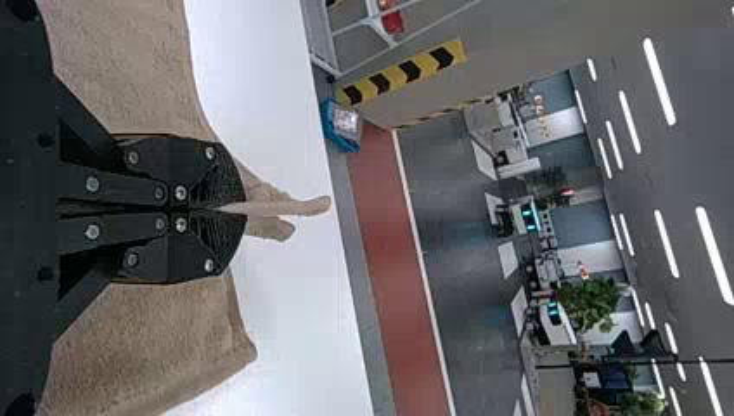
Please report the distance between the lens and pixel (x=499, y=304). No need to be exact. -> 5343 mm.
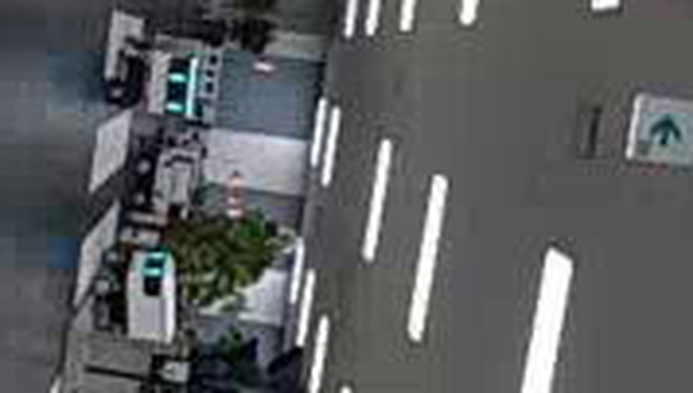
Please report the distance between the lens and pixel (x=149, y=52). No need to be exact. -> 6958 mm.
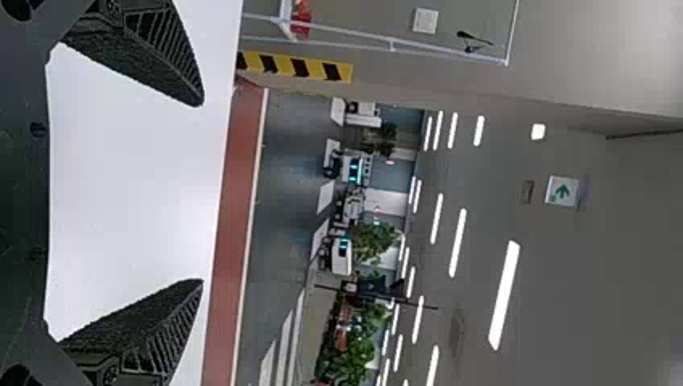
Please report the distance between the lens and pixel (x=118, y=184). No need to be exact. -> 323 mm.
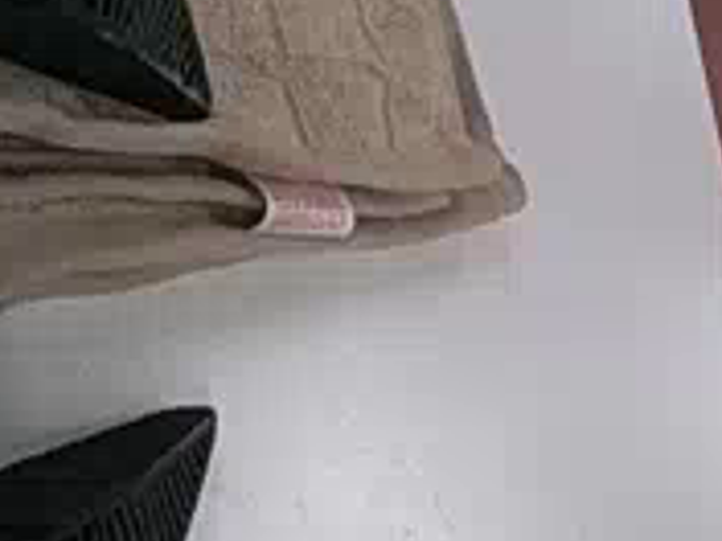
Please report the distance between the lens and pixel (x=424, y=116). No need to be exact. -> 252 mm.
